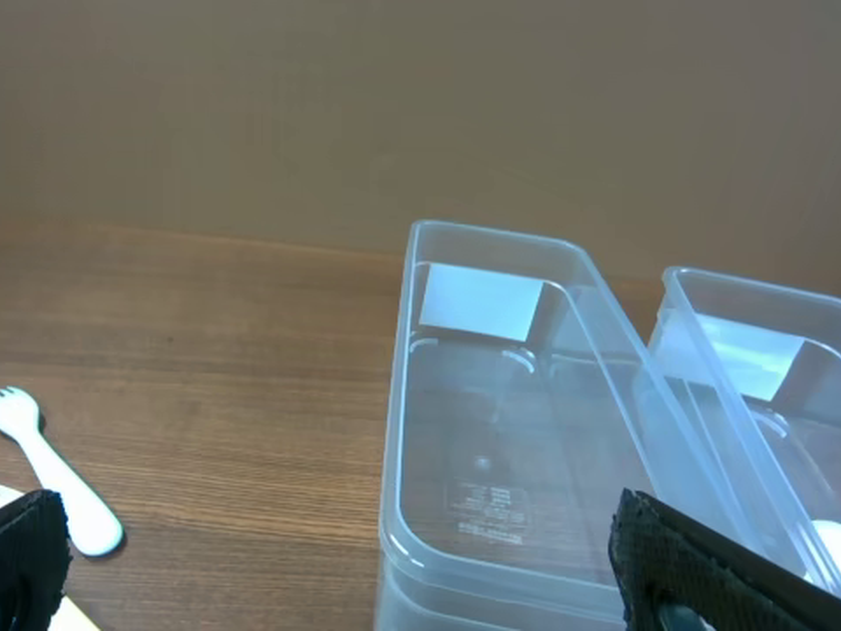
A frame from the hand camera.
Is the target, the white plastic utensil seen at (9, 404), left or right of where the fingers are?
left

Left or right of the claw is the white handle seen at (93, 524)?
left

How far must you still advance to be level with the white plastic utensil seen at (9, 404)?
approximately 220 millimeters

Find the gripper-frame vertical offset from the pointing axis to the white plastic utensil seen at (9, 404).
down: 131 millimeters

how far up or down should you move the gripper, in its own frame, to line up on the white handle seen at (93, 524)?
down: 145 millimeters

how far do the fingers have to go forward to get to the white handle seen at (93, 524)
approximately 136 millimeters

